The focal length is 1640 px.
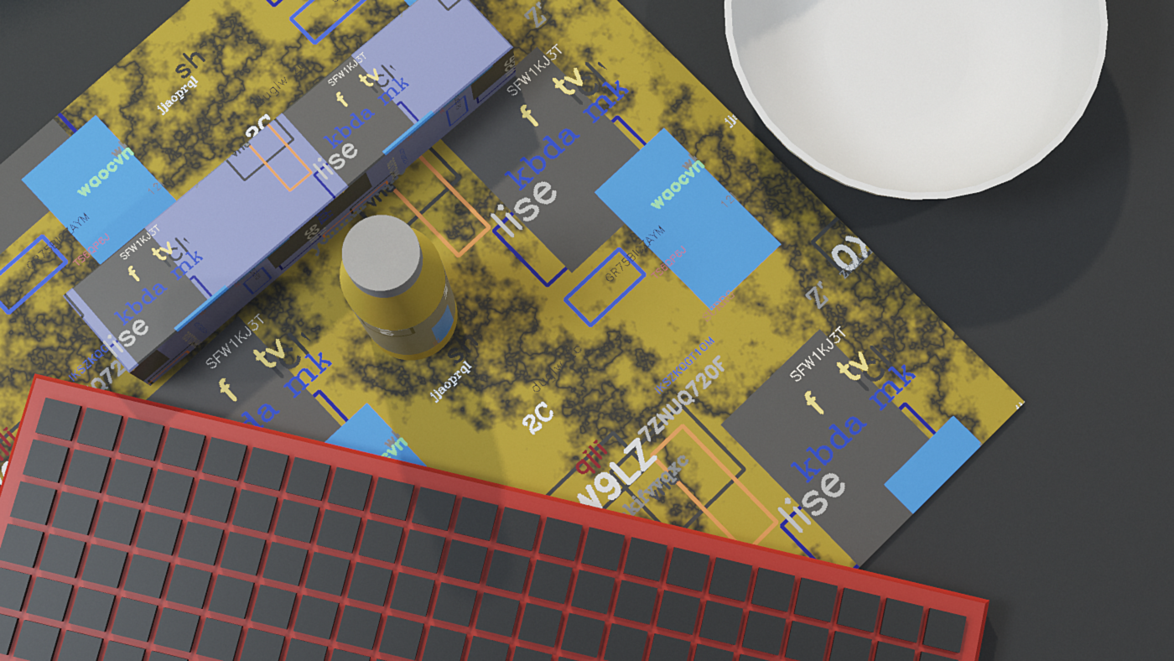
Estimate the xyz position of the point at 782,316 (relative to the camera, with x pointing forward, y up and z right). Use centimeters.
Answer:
(75.2, 0.6, 9.0)

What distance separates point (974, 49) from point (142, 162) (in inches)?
15.51

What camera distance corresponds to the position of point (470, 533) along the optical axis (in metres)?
0.715

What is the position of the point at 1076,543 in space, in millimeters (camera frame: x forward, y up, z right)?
(737, -96, 220)

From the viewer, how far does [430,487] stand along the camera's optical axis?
0.722m

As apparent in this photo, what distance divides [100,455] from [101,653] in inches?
3.38

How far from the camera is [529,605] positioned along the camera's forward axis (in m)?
0.710

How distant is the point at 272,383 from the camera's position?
0.744 meters

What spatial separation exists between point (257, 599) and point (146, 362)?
0.372 feet

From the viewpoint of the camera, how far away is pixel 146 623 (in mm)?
707

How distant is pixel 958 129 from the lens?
2.513ft

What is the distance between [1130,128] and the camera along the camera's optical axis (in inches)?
30.45

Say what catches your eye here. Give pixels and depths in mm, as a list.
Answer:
- bottle (397, 288): 631 mm

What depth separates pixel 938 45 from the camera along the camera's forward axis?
776 mm

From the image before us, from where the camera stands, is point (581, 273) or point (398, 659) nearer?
point (398, 659)

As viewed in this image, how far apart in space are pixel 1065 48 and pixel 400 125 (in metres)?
0.306

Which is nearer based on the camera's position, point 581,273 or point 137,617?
point 137,617
